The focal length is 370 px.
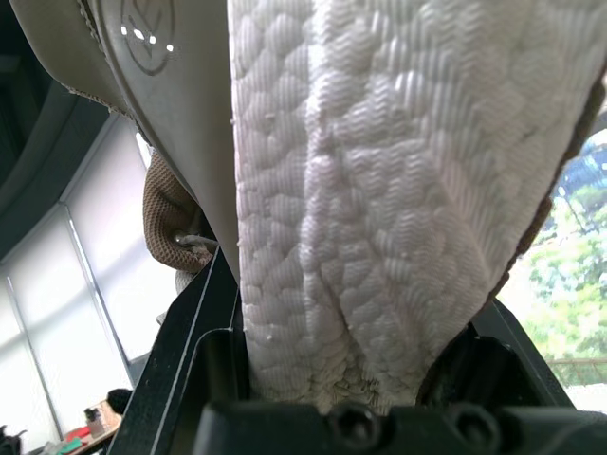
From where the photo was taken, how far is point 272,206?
63mm

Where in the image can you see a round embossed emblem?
[146,38]

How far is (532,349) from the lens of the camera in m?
0.07

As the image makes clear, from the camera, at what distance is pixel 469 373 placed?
0.213 feet

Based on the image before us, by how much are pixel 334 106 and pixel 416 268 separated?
0.104 ft

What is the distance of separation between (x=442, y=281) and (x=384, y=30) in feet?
0.14

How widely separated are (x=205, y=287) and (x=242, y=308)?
1.2cm

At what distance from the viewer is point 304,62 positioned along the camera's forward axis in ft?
0.21

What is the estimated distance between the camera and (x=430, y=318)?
0.203ft

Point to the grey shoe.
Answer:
[190,142]

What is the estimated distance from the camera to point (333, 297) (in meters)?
0.06

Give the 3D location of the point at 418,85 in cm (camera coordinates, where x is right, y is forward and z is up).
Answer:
(2.0, 6.3, 2.4)

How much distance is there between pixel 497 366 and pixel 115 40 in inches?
3.80

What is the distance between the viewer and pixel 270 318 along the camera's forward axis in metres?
0.06

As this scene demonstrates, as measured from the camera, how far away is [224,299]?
70 mm

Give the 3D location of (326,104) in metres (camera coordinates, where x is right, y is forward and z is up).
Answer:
(0.004, 0.066, 0.022)
